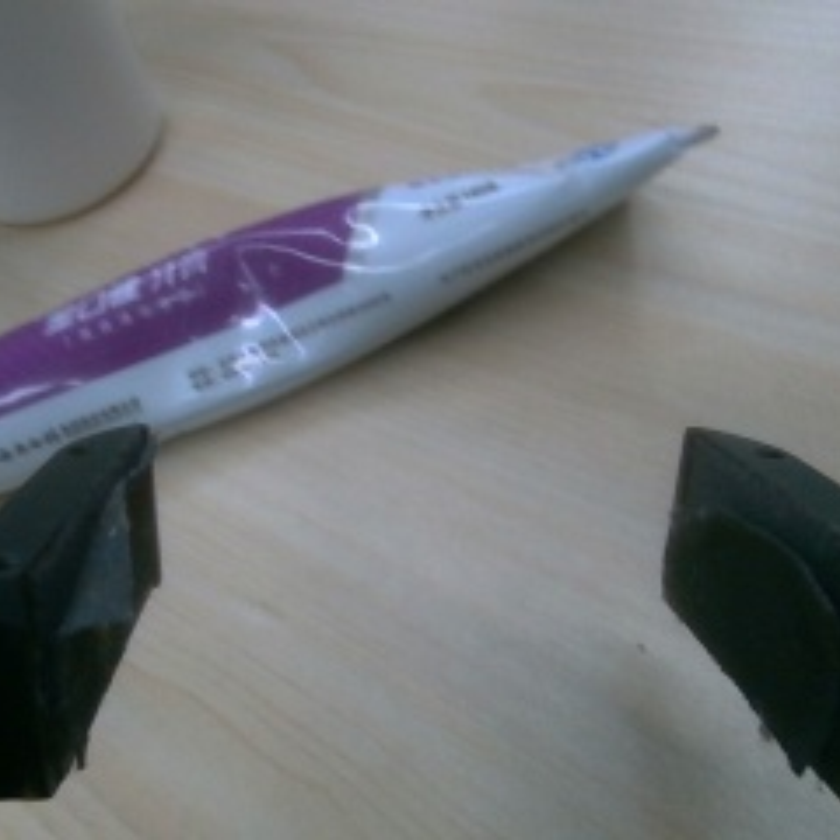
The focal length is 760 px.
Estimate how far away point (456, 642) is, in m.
0.135
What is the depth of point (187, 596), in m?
0.151
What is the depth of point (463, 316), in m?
0.176
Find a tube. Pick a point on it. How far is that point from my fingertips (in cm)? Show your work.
Where the fingertips would meet: at (401, 464), depth ≈ 11.2 cm
Tube: at (267, 306), depth ≈ 16.1 cm
Forward = object depth - fingertip depth = 16.1 - 11.2 = 4.9 cm
Right of the fingertips ≈ -2.4 cm
Down from the fingertips ≈ -3.0 cm
Straight-line distance = sqrt(forward^2 + right^2 + down^2) = sqrt(4.9^2 + (-2.4)^2 + (-3.0)^2) = 6.2 cm
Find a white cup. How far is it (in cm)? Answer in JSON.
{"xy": [12, 85], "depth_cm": 19.5}
